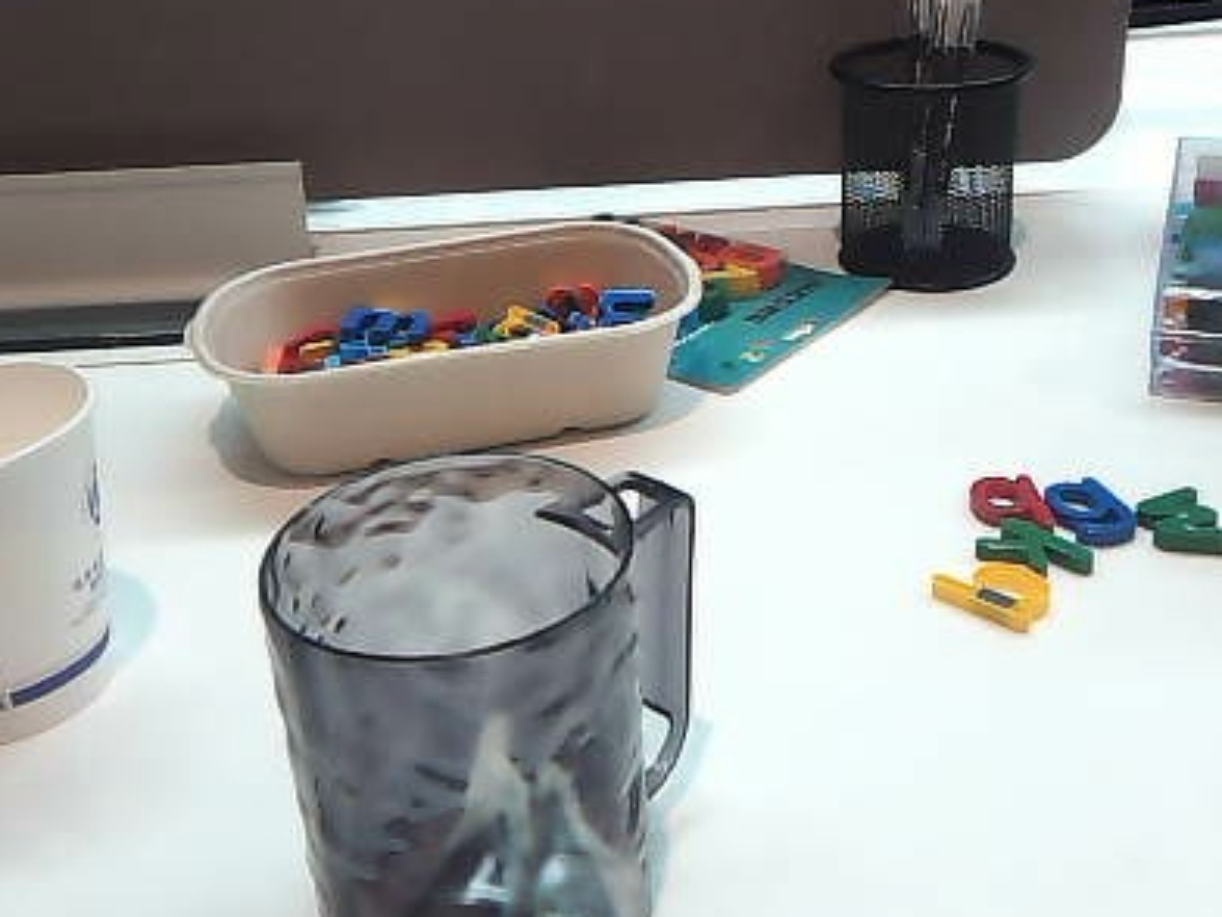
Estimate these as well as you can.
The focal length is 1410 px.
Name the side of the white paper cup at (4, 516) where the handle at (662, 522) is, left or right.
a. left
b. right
b
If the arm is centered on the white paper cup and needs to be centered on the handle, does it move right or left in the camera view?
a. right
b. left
a
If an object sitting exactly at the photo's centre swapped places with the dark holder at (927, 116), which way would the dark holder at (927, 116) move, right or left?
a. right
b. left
b
